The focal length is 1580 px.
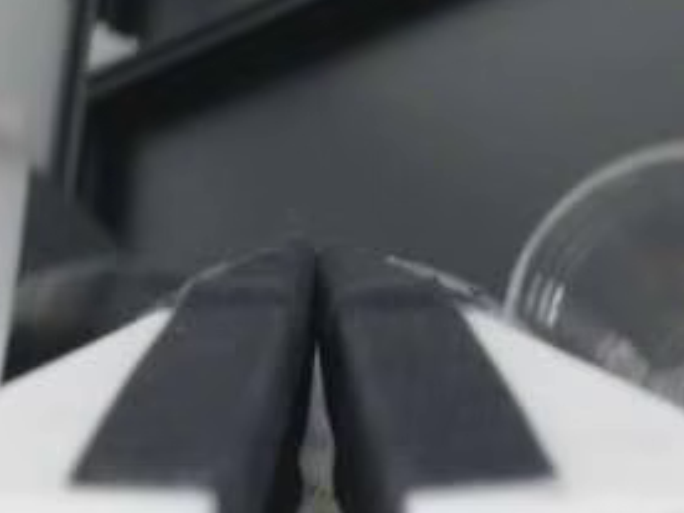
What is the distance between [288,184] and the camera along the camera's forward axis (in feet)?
2.09

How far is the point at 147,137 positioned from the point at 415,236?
167 millimetres

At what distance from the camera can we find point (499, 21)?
621 millimetres

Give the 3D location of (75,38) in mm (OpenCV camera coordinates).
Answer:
(-125, -102, 737)

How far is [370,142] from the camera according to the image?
0.62 metres

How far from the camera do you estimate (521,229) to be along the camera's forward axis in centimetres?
56.1

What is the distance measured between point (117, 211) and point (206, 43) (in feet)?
0.27

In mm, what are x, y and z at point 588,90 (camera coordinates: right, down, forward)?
(90, -61, 577)

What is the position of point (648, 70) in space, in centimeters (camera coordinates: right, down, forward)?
(11.0, -6.7, 56.6)

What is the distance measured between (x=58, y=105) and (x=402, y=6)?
17.3 cm

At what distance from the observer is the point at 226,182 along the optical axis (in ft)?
2.16

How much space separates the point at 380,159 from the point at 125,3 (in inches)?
7.85

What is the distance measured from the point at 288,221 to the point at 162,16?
0.16m

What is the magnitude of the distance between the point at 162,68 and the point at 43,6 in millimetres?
88

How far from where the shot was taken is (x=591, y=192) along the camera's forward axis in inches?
18.27

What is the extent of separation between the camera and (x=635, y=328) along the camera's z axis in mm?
489

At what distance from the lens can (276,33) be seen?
2.222 ft

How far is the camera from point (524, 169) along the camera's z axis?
0.57 m
